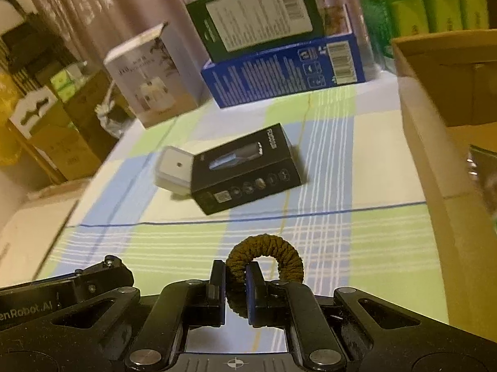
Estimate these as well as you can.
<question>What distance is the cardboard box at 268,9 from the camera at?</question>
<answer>16.0in</answer>
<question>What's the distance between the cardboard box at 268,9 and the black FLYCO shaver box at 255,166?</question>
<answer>10.3in</answer>
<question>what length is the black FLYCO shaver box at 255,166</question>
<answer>4.9in</answer>
